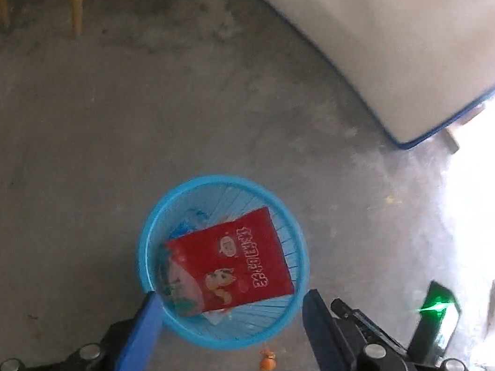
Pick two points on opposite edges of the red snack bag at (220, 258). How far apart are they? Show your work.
Physical span ≈ 13.2 cm
Endpoints: (210, 226), (235, 306)
Apparent span = √((235 − 210)² + (306 − 226)²) = 84 px
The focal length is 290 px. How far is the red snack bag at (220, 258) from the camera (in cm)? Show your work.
Distance from the camera = focal length × physical span ÷ apparent span = 290 × 13.2 ÷ 84 = 45.6 cm
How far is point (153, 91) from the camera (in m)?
0.700
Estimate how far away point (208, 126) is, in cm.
72.3
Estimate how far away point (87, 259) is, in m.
0.530
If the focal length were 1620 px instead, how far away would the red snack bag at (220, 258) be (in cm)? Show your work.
Distance from the camera = focal length × physical span ÷ apparent span = 1620 × 13.2 ÷ 84 = 254.6 cm
